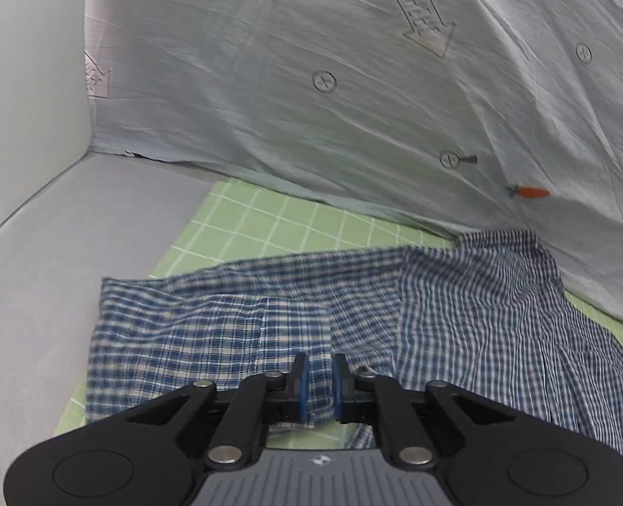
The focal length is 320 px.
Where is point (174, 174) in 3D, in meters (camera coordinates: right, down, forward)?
(-0.202, -0.119, 0.440)

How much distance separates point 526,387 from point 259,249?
35.1 cm

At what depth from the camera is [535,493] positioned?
0.118ft

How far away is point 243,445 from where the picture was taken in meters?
0.061

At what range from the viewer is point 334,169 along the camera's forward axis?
1.455ft

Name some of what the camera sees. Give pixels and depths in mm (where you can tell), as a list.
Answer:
- sleeve [217,329]
- green mat [260,225]: 393 mm
- cuff [295,338]
- grey desk [40,273]

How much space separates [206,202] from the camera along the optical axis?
400 millimetres

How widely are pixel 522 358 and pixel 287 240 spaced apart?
0.324 m

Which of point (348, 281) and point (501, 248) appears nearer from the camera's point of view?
point (348, 281)

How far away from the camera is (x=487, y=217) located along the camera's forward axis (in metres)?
0.459

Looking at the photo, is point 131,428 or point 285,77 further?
point 285,77

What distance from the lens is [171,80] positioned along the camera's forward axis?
0.397 meters

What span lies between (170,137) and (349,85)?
0.281 meters

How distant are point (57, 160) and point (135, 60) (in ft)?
0.636

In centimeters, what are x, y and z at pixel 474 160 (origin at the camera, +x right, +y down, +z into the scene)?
(22.1, -13.3, 39.4)

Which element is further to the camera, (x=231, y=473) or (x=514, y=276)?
(x=514, y=276)

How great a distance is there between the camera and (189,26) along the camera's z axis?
1.119ft

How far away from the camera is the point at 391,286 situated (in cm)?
36.3
